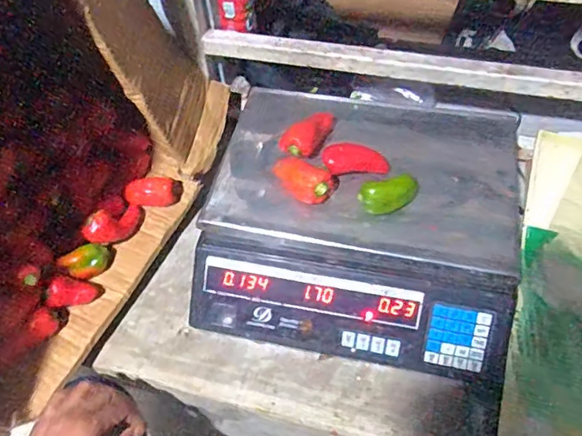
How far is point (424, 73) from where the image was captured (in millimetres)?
634

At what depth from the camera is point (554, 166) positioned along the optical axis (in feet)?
2.124

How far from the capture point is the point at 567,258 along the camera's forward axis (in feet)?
1.937

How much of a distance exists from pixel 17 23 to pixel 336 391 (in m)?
0.470

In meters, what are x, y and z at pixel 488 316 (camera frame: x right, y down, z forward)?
(0.201, 0.101, 0.506)

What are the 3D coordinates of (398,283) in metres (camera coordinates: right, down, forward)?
(0.112, 0.069, 0.520)

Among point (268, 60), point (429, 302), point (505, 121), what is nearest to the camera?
point (429, 302)

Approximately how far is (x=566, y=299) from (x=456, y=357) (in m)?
0.146

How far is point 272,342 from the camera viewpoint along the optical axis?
1.816ft

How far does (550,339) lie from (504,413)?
0.315ft

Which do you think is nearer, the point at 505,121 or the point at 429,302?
the point at 429,302

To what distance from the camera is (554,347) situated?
52.8 centimetres

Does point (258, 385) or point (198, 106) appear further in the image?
point (198, 106)

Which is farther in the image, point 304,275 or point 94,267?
point 94,267

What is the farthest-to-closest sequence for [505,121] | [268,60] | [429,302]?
[268,60] → [505,121] → [429,302]

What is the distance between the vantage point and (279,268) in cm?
53.9

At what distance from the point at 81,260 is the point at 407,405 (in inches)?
16.04

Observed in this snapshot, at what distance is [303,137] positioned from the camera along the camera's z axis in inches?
22.35

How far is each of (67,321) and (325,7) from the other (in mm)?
625

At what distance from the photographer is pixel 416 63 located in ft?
2.068

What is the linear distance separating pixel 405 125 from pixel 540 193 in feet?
0.663

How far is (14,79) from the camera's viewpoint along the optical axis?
1.482ft

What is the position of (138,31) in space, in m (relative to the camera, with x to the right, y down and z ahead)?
(-0.180, -0.221, 0.583)
